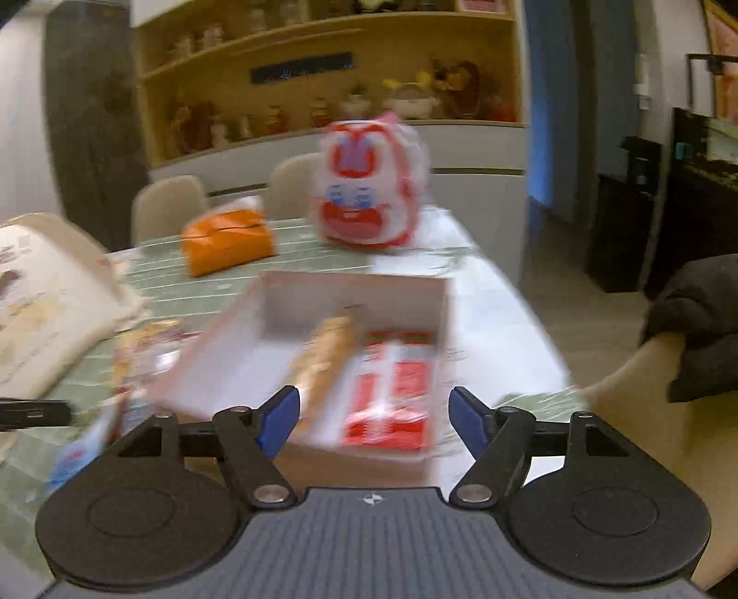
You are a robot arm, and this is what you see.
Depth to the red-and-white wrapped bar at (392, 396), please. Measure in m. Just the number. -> 0.263
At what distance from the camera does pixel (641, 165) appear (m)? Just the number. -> 1.417
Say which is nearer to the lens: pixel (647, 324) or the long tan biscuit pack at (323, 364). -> long tan biscuit pack at (323, 364)
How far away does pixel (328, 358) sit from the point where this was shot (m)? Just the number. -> 0.281
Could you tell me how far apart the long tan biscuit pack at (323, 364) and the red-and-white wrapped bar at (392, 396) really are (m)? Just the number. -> 0.061
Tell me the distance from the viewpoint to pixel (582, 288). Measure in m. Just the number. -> 1.842
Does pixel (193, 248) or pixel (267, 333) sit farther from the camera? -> pixel (193, 248)
